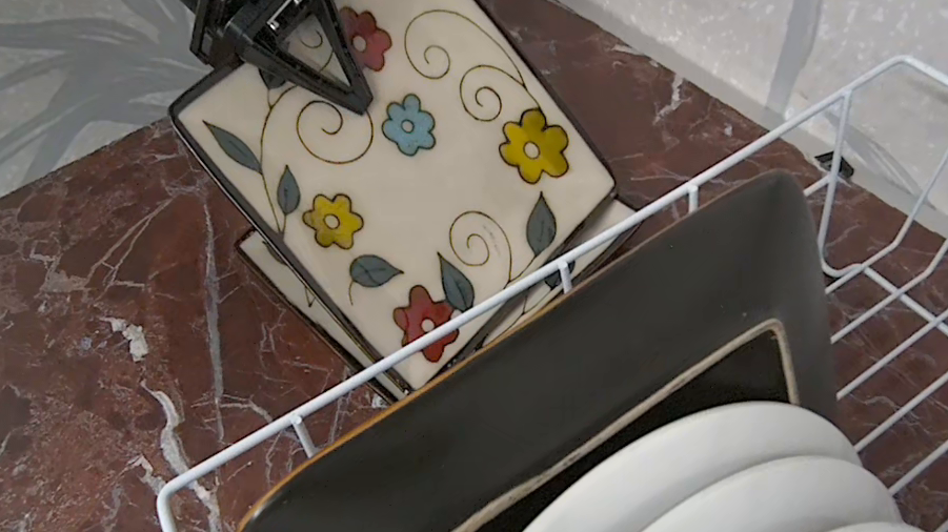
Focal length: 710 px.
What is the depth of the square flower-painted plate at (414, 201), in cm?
47.5
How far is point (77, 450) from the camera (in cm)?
44.4
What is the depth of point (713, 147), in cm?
54.8
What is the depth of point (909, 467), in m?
0.384
